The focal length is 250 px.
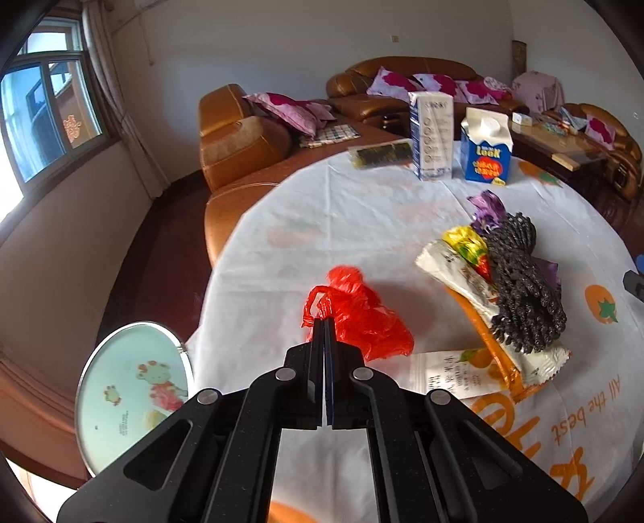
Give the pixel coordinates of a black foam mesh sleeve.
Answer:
(523, 286)

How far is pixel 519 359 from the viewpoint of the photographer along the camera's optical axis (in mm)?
109

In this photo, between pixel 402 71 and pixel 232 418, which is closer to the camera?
pixel 232 418

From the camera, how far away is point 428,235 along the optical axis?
0.826 ft

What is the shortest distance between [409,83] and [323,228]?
2.379m

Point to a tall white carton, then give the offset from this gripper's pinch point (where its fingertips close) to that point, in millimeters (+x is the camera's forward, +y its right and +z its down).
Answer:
[431, 135], offset (158, 151, -215)

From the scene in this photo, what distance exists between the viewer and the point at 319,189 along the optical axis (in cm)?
34.5

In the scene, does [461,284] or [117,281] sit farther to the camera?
[117,281]

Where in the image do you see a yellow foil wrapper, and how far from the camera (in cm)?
[467, 241], 18.7 cm

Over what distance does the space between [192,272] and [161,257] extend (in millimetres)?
439

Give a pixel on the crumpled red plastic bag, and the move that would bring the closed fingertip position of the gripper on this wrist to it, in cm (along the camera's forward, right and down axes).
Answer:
[362, 318], offset (0.5, 2.3, -0.5)

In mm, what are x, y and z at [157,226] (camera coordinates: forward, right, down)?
(1874, -1488, -343)

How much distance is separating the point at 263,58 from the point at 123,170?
1685mm

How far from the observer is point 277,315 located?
206 millimetres

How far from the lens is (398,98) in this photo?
1.615 m

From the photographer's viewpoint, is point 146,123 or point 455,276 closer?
point 455,276

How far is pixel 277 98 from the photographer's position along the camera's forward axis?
1.194 metres

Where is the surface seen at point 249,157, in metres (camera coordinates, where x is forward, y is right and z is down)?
(1.036, -0.335, -0.491)

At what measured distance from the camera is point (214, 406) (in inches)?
2.44

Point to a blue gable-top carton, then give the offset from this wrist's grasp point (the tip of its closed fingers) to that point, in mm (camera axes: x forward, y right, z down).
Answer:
(485, 147), offset (146, 239, -206)

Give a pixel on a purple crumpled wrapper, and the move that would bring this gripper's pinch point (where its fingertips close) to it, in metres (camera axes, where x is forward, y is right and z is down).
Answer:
[487, 209], offset (0.057, 0.152, -0.085)

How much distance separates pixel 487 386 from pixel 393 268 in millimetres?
139

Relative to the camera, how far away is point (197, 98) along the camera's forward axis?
1.800 meters
